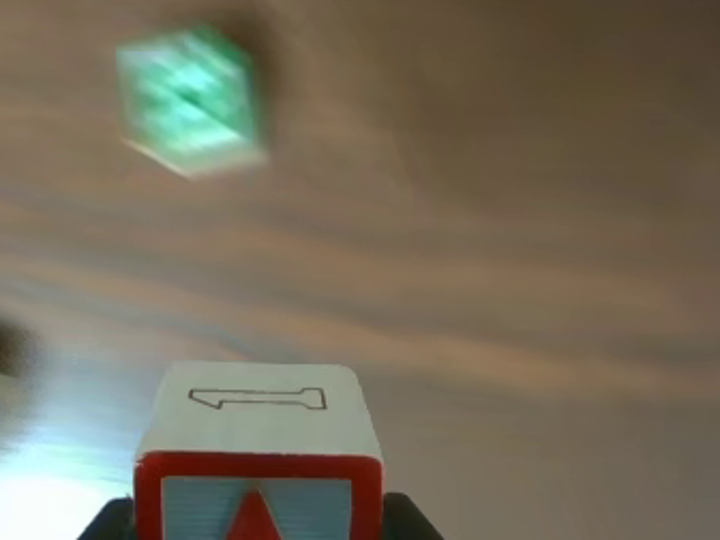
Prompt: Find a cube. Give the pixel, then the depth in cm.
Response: 258,538, 8 centimetres

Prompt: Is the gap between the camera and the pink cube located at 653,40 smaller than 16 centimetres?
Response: not in frame

